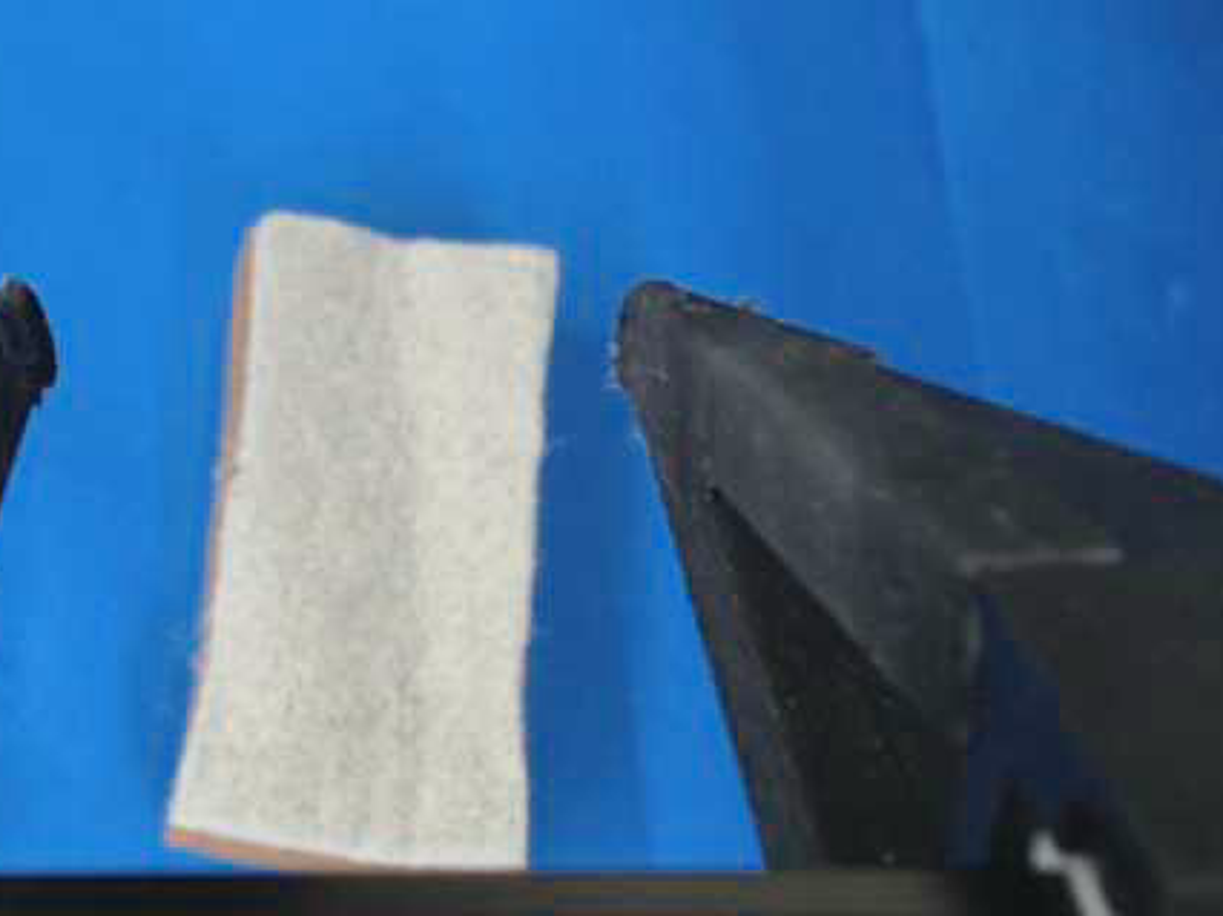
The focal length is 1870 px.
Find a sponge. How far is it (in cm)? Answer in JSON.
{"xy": [354, 742], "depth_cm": 29.9}
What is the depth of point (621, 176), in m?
0.368
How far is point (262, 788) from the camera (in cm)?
29.5
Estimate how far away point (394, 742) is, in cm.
30.0
